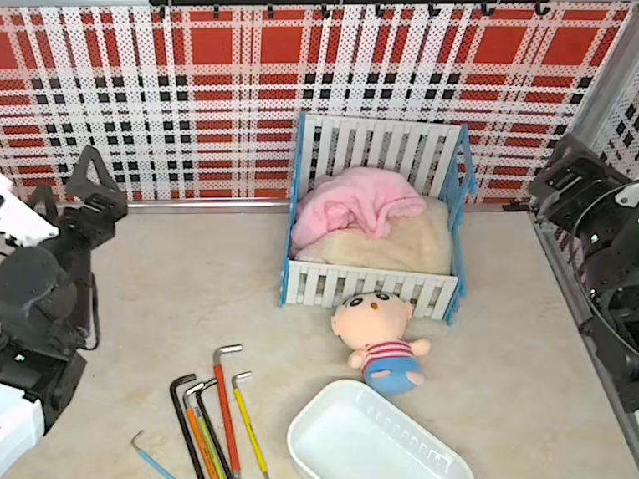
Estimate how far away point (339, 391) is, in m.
0.907
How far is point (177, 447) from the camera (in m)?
0.919
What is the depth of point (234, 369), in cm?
100.2
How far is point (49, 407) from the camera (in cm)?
57.2
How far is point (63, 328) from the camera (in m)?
0.593
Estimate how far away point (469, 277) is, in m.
0.989
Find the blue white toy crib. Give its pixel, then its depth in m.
(373, 217), 1.023 m
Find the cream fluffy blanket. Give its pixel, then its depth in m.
(420, 240), 1.063 m
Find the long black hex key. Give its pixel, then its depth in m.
(173, 388), 0.975 m
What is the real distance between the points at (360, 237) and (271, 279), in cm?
18.5
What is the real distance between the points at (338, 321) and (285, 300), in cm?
11.9
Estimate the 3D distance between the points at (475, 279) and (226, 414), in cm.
45.2
